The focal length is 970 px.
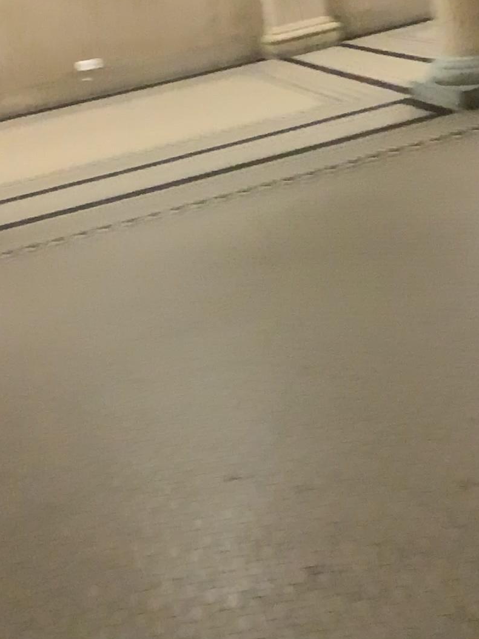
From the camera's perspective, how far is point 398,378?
9.39ft

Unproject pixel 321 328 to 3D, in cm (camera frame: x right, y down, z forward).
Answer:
(28, 3, 329)

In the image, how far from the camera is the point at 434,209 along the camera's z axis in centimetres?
418

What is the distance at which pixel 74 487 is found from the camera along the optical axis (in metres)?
2.67

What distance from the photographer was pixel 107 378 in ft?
10.7

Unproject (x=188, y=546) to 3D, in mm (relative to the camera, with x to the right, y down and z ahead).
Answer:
(-119, 532, 2322)

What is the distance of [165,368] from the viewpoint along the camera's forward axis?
324 cm

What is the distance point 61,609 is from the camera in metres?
2.20

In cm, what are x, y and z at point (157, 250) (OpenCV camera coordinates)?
(-38, -31, 442)

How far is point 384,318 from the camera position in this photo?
3.25 m

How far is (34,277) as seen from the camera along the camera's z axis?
440 centimetres

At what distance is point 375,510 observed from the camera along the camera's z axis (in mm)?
2311
